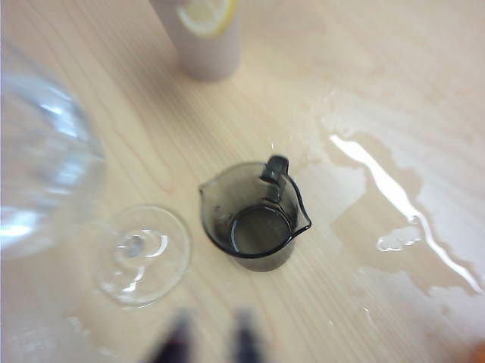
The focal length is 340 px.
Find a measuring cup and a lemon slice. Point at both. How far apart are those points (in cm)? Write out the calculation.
Measuring cup: at (255, 215), depth ≈ 25.4 cm
Lemon slice: at (206, 18), depth ≈ 22.4 cm
Gap in the image plane ≈ 13.5 cm
Depth gap = 25.4 - 22.4 = 3.0 cm
Straight-line distance = √(gap in the image plane² + depth gap²) = √(13.5² + 3.0²) = 13.8 cm
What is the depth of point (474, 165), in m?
0.248
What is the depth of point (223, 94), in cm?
30.4
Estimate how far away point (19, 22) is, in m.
0.382
